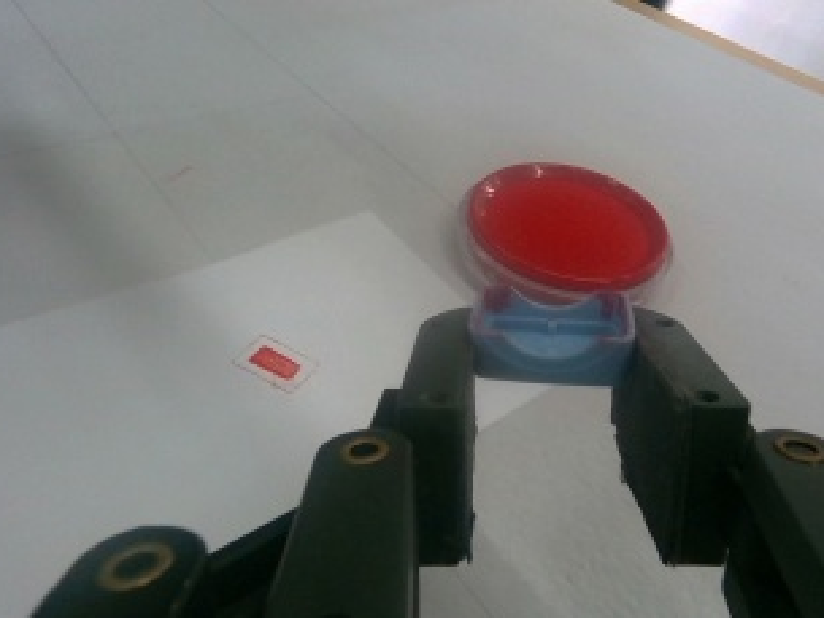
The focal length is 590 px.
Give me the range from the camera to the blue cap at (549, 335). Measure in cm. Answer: The camera is 8.1 cm from the blue cap at (549, 335).
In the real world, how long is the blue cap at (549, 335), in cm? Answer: It's 2.3 cm long.
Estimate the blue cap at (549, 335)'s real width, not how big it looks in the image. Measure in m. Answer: That'd be about 0.011 m.
